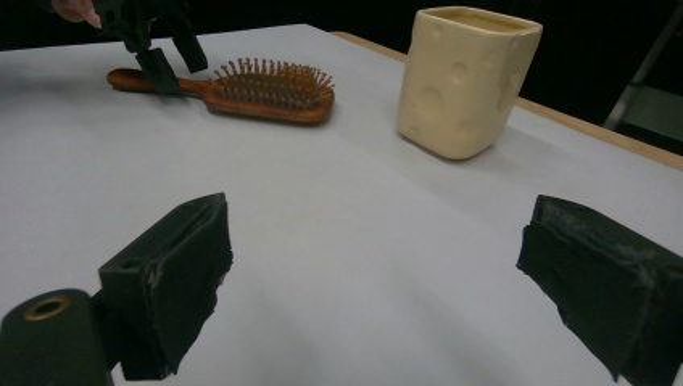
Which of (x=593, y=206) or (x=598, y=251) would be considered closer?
(x=598, y=251)

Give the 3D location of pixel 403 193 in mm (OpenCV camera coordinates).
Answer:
(48, 1, 270)

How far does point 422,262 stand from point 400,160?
11.9 cm

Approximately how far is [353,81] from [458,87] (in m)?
0.208

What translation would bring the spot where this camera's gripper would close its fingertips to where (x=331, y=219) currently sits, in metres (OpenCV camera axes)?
(-0.016, 0.012, 0.127)

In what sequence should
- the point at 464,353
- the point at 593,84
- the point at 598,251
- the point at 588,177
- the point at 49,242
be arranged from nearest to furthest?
the point at 598,251
the point at 464,353
the point at 49,242
the point at 588,177
the point at 593,84

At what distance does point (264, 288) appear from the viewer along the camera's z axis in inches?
7.53

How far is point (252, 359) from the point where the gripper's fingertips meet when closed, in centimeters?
9.8

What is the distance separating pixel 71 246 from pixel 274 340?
137mm

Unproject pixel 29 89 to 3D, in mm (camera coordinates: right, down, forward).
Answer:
(-325, -108, 364)

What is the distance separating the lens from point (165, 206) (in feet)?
0.779

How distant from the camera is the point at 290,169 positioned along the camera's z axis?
284mm

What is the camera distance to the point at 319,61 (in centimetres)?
50.5

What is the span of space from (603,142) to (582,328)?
39.0 cm

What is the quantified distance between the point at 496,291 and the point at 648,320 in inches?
5.92

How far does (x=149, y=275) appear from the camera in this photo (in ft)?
0.197

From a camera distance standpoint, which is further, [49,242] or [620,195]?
[620,195]

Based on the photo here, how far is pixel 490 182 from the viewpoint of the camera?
0.963 feet

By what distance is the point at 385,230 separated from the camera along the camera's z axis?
0.772 ft

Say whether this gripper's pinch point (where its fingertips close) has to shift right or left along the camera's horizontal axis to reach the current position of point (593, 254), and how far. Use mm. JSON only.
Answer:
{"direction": "right", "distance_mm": 44}

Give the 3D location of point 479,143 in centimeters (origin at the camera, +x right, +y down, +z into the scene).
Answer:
(11.9, -4.2, 30.2)

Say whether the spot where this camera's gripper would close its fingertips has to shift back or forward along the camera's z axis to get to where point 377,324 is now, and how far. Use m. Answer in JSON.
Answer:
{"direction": "forward", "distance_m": 0.067}

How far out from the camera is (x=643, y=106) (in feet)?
4.505

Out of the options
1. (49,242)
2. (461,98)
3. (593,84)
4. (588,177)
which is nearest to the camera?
(49,242)

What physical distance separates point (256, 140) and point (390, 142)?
124 millimetres

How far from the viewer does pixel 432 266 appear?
0.214m

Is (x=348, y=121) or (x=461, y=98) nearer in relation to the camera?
(x=461, y=98)
